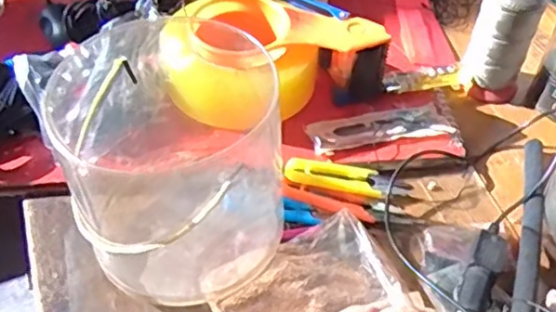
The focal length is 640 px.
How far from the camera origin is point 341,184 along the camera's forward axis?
18.62 inches

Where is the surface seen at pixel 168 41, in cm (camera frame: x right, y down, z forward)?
(-8.3, -8.7, 48.9)

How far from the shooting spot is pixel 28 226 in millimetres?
442

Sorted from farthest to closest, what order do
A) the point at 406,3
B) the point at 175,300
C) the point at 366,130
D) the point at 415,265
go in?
1. the point at 406,3
2. the point at 366,130
3. the point at 415,265
4. the point at 175,300

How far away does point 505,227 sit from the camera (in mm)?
458

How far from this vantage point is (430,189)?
1.594ft

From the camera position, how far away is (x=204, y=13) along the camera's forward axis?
514 mm

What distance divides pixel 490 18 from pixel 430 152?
123mm

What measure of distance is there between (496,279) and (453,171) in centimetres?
10.3

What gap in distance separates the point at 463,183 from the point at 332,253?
130 millimetres

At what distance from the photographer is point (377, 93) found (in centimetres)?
52.5

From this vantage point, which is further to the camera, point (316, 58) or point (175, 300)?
point (316, 58)

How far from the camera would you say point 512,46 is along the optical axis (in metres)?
0.513

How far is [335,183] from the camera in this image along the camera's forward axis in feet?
1.548

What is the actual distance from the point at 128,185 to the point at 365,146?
177 millimetres

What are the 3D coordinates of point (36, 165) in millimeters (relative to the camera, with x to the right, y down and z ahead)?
(-172, 7, 473)

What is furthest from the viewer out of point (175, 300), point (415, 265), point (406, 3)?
point (406, 3)

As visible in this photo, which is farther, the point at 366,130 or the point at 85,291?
the point at 366,130

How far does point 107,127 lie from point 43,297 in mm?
132

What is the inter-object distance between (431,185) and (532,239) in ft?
0.280

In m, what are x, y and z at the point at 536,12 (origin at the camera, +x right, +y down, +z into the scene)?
(0.203, -0.112, 0.485)

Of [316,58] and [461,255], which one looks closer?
[461,255]

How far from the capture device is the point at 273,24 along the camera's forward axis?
50.3cm
